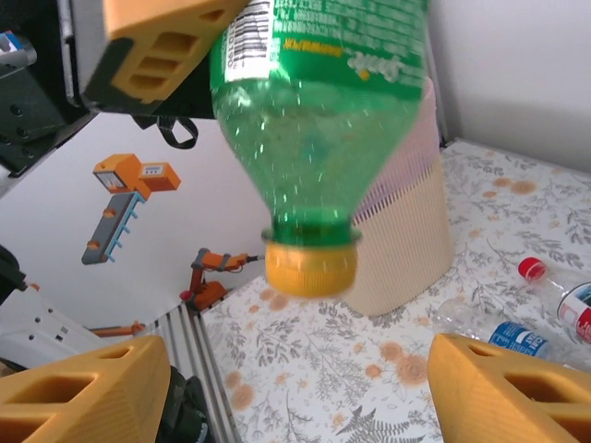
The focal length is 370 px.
[request] What's the left/right, up/down, in/out move that gets the jaws onto the green bottle at (x=319, y=78), in millimeters?
[reply] right: 4 mm, up: 65 mm and forward: 17 mm
